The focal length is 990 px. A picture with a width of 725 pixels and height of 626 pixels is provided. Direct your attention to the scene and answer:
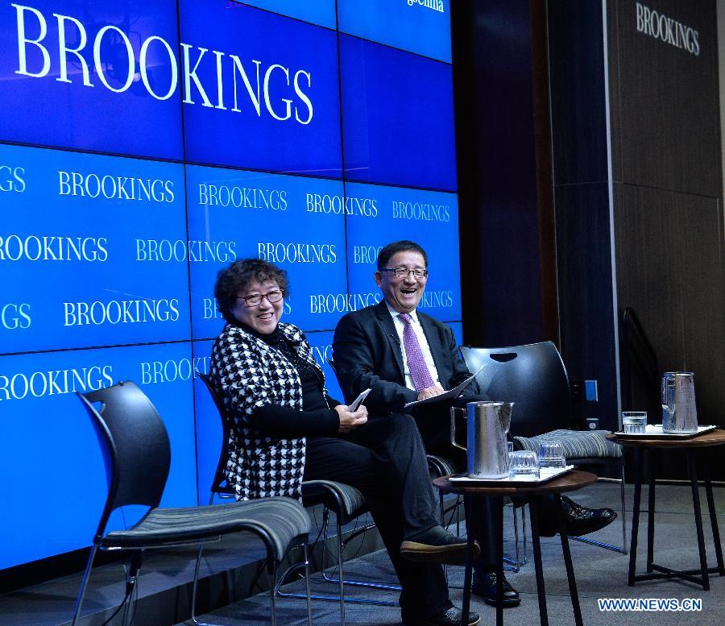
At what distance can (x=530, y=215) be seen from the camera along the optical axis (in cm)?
605

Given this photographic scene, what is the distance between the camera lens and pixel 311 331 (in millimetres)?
5023

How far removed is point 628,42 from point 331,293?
2.62 m

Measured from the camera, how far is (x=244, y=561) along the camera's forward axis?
3.97 meters

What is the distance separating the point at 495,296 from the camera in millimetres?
6223

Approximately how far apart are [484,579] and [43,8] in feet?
8.86

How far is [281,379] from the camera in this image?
135 inches

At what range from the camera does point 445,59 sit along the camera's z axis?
6.14m

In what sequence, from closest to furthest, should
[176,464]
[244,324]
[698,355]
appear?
[244,324], [176,464], [698,355]

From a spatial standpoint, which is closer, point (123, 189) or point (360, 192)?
point (123, 189)

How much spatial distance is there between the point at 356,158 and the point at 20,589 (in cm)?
280

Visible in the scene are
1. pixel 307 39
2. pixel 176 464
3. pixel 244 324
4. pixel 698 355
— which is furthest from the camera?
pixel 698 355

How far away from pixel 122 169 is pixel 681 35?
14.4ft

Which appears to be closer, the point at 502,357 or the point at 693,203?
the point at 502,357

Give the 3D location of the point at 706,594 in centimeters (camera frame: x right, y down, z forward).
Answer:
(124, 101, 358)

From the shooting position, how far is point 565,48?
20.0 feet

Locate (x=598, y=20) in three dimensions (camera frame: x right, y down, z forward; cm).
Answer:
(143, -177, 600)

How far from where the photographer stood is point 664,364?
642 cm

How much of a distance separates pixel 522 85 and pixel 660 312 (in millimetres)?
1702

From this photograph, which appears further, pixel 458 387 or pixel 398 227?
pixel 398 227

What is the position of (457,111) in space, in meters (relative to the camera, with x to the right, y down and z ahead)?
(0.60, -1.28, 6.32)

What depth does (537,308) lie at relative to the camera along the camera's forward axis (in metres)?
6.05

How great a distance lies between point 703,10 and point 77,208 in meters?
5.13
